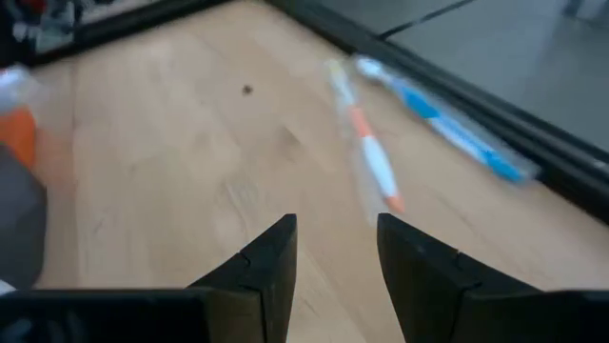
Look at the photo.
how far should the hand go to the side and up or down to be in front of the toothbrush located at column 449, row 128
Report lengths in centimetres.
10.3cm to the right, then 0.3cm up.
